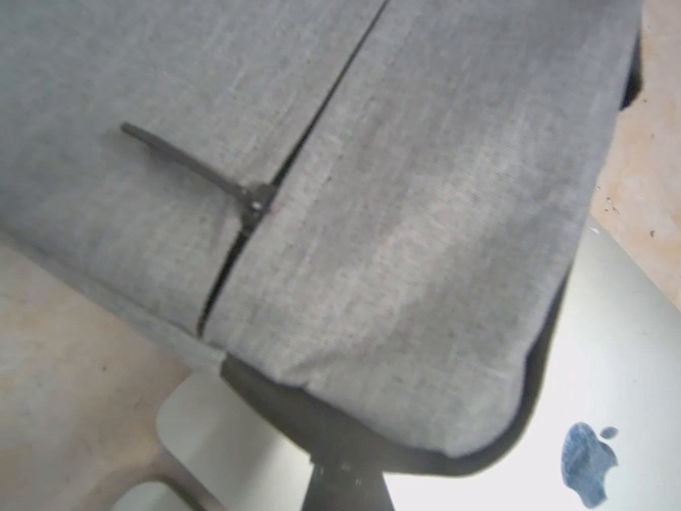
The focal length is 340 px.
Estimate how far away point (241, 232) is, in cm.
7.2
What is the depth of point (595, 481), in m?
0.15
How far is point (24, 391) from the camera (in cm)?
11.2
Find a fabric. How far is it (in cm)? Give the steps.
Pixel: (401, 267)
Edge pixels: (327, 106), (581, 227)
Size in pixels = √((581 − 327)² + (227 − 106)²) = 281 px
Real size ≈ 6.3 cm
Distance = focal length × real size ÷ size in pixels = 340 × 6.3 ÷ 281 = 7.6 cm
